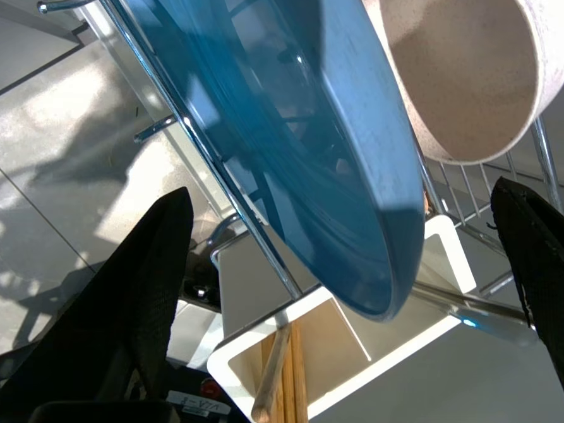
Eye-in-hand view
> Distance of the spot at x=32, y=269 from camera < 36 cm? (Y/N)
N
> Next: the spot at x=451, y=283 or the spot at x=60, y=69, which is closer to the camera?
spot at x=451, y=283
> What is the distance between the camera and the spot at x=199, y=284, in centimeters?
64.0
> Determine whether the spot at x=89, y=246 is positioned farther from the camera than the spot at x=526, y=117. (Y/N)
Y
> How far is the spot at x=526, y=117 away from the spot at x=32, y=269, in centimeters?
85.9
> What depth would a depth sensor at the camera report for the spot at x=75, y=242, in centimeters?
79.9
